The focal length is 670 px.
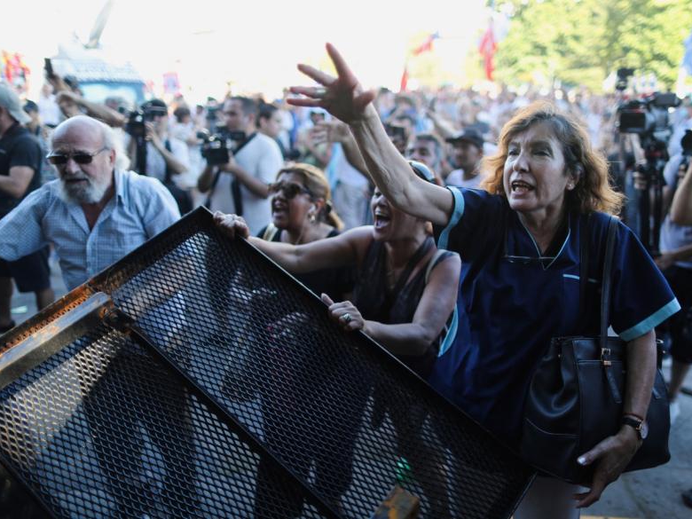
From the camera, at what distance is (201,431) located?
1438mm

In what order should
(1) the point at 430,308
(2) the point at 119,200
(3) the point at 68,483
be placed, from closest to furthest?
1. (3) the point at 68,483
2. (1) the point at 430,308
3. (2) the point at 119,200

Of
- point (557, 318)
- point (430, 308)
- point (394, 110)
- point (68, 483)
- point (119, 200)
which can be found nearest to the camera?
point (68, 483)

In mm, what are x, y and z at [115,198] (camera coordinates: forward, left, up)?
(3085, 1053, 280)

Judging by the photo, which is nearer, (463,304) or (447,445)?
(447,445)

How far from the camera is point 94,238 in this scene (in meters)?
3.03

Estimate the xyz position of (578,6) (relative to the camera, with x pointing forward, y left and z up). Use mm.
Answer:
(43752, -15324, 16634)

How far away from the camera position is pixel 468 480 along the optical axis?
62.4 inches

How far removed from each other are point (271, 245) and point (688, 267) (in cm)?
332

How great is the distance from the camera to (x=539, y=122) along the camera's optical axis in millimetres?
2075

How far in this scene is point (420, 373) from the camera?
2.70m

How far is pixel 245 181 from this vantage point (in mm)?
5673

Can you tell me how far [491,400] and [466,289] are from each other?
14.0 inches

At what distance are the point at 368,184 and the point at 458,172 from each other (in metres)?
0.85

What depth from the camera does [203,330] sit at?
66.0 inches

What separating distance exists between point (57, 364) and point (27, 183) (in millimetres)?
4243

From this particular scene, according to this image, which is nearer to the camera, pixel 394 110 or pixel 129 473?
pixel 129 473

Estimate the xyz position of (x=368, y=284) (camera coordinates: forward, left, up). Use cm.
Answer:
(287, -10, -11)

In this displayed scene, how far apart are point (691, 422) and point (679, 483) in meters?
0.97

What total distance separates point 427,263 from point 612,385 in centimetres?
102

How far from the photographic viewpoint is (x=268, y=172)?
590 centimetres

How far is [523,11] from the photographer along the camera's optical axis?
47.6 m

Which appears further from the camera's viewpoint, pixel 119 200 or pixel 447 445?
pixel 119 200
